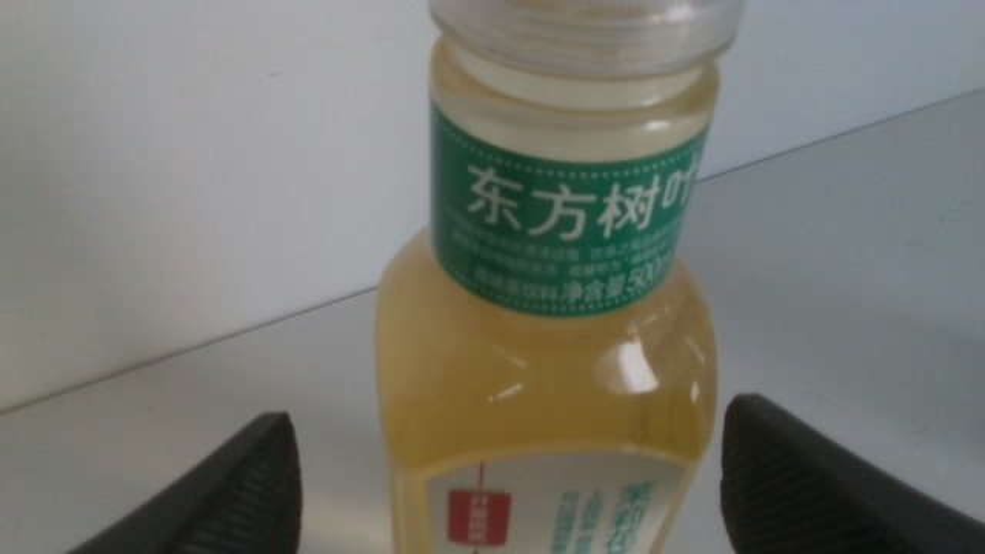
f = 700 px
Relative to the gripper, how far over to the left or right is the bottle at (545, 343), in millimeters? Format: JSON Use signs: + is left.
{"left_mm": -19}

Depth of the bottle from the viewer, in millimeters? Format: JSON
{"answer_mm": 302}

